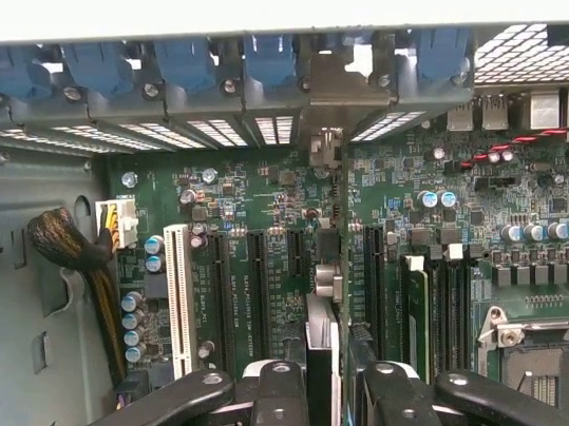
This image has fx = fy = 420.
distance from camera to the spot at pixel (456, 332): 22.2 cm.
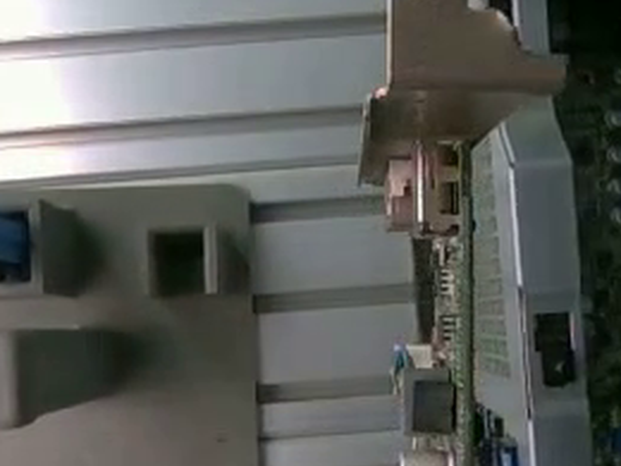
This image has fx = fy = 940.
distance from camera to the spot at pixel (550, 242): 24.6 cm.
